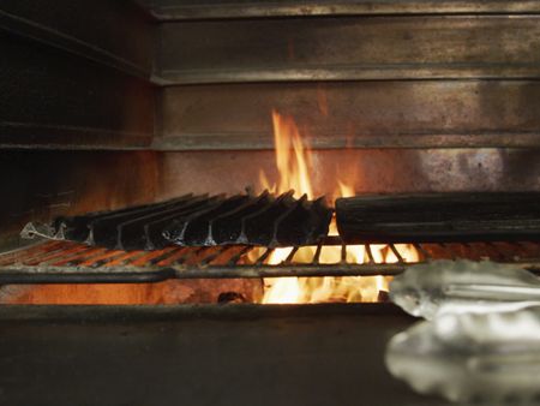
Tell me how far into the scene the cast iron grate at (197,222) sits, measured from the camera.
0.730 m.

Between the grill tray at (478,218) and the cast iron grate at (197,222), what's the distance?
0.311 m.

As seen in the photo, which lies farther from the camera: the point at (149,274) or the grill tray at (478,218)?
The grill tray at (478,218).

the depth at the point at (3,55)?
0.752 m.

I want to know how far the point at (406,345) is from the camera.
0.462 m.

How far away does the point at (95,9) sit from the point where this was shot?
0.949 m.

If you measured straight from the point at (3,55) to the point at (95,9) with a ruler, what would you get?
0.231 m.

